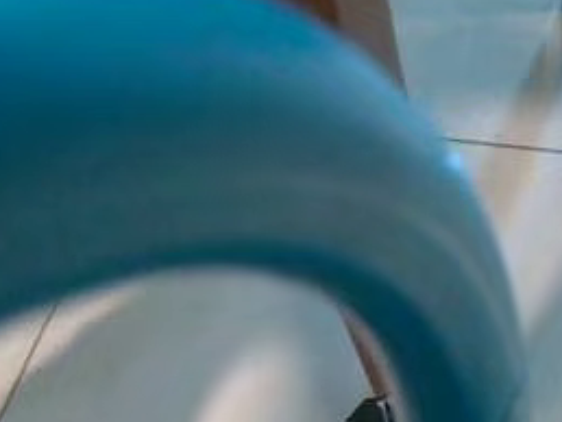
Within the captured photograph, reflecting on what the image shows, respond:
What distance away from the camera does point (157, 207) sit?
40 millimetres

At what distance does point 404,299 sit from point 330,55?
0.014 meters

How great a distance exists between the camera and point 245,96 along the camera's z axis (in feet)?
0.133

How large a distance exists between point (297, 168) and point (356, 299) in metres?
0.011

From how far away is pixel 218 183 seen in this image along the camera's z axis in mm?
41

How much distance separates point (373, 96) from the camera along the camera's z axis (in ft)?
0.158

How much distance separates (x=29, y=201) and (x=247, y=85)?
0.011m

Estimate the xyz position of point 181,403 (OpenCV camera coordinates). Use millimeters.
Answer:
(-97, 188, 851)

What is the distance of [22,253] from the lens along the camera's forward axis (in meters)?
0.038

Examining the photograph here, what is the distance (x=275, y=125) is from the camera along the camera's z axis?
4.2cm

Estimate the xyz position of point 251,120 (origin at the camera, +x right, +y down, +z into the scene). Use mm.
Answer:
(-1, -4, 41)

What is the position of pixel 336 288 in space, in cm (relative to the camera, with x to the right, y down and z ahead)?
(0.3, 0.4, 5.0)

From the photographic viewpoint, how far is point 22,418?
894 mm

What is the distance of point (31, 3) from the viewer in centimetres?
3.8

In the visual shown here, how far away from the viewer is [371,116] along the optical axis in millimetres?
46
